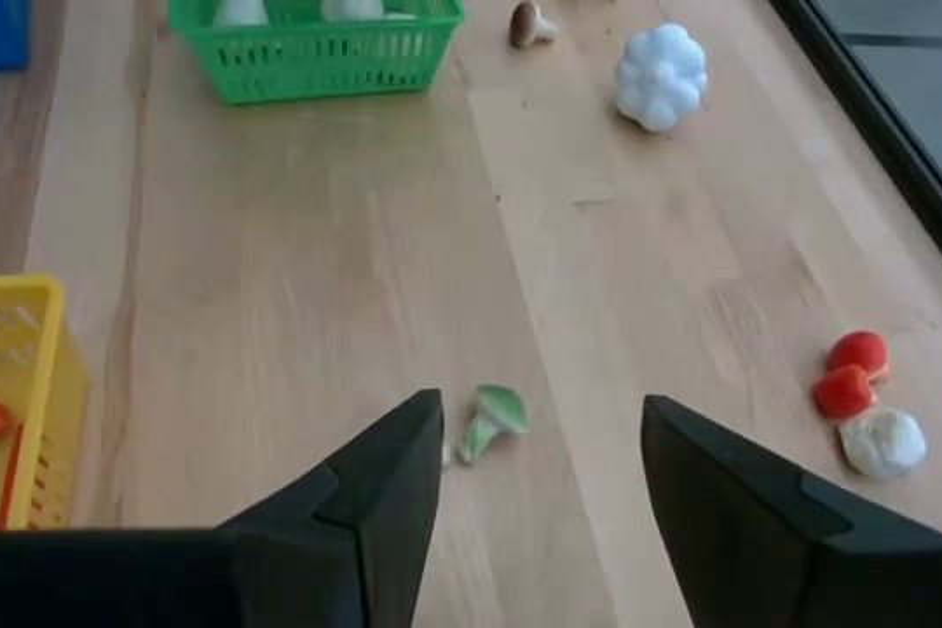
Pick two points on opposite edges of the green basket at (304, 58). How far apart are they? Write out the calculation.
Physical size ≈ 13.2 cm
Opposite edges: (197, 52), (443, 52)
Size in pixels = 443 - 197 = 246 px
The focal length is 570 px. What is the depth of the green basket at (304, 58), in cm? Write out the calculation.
Depth = focal length * physical size / size in pixels = 570 * 13.2 / 246 = 30.6 cm
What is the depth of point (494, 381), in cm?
27.5
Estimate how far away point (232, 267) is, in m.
0.279
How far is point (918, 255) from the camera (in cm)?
37.5
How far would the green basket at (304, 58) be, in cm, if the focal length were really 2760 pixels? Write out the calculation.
Depth = focal length * physical size / size in pixels = 2760 * 13.2 / 246 = 148.1 cm
